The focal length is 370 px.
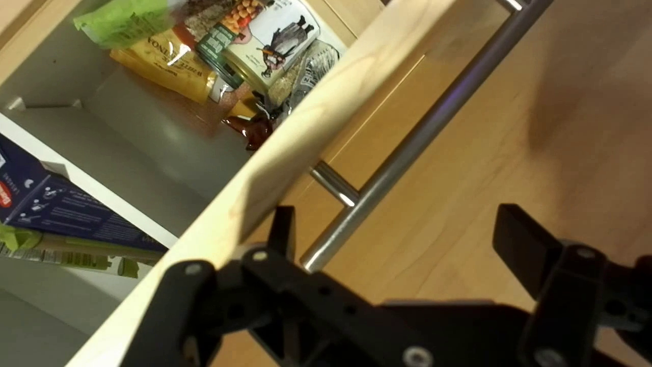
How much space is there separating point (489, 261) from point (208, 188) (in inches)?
22.36

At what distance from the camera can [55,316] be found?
646 mm

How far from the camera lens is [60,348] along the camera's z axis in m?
0.608

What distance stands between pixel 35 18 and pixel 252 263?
0.368 meters

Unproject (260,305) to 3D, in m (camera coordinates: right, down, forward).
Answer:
(-0.021, 0.037, 0.115)

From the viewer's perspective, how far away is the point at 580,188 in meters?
0.171

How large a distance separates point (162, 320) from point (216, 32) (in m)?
0.448

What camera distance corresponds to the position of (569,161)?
18.3cm

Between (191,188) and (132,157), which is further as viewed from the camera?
(191,188)

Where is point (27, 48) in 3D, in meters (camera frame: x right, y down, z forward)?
(-0.271, -0.122, 0.338)

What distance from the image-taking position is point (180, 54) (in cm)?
55.1

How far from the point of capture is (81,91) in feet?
1.735

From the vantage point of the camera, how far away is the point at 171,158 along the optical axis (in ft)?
2.094

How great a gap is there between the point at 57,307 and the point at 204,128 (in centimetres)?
39.8

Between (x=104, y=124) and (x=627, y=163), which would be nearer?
(x=627, y=163)

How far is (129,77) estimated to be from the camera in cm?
58.8

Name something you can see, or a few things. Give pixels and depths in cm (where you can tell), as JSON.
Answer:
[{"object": "steel bar handle", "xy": [407, 155]}, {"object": "blue box", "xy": [77, 208], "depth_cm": 41.0}]

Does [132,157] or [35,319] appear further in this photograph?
[35,319]
